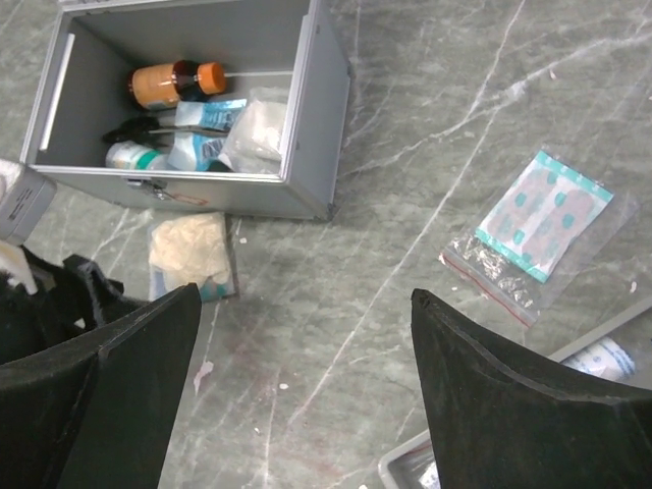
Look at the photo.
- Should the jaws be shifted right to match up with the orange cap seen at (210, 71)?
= no
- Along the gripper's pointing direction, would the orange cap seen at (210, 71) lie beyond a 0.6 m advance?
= no
